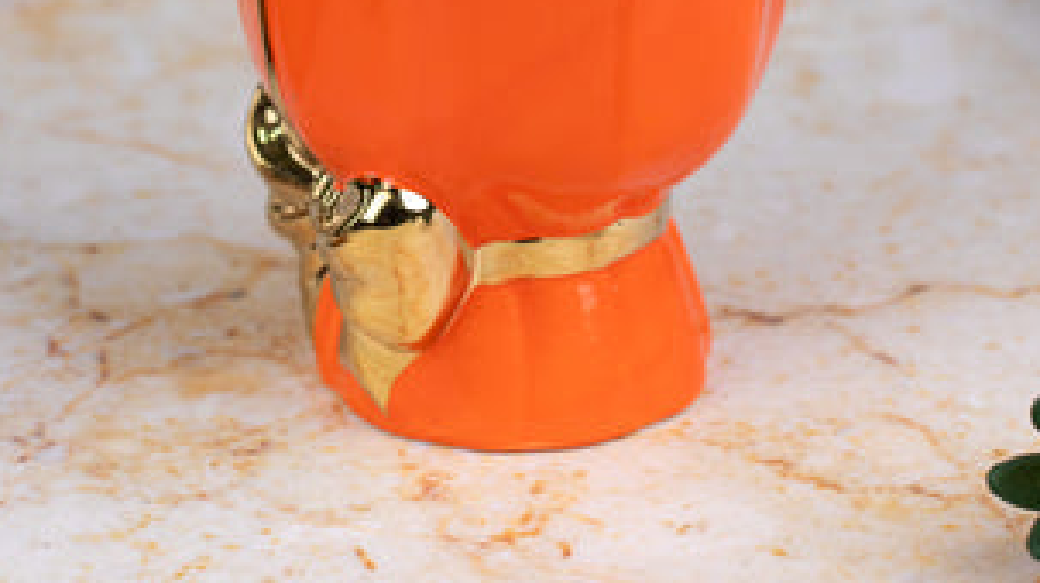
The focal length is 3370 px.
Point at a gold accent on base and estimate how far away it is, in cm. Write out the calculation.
Location: (399, 252)
Opposite edges: (269, 221), (636, 252)
Apparent span = √((636 − 269)² + (252 − 221)²) = 368 px
True span ≈ 6.4 cm
Depth = focal length × true span ÷ apparent span = 3370 × 6.4 ÷ 368 = 58.6 cm
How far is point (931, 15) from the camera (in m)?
0.782
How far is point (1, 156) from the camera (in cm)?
71.7
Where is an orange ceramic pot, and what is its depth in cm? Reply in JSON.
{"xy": [506, 1], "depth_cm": 55.6}
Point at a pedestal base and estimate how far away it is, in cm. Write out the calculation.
Location: (547, 358)
Opposite edges: (344, 399), (708, 324)
Apparent span = √((708 − 344)² + (399 − 324)²) = 372 px
True span ≈ 6.6 cm
Depth = focal length × true span ÷ apparent span = 3370 × 6.6 ÷ 372 = 59.8 cm
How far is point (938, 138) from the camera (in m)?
0.719
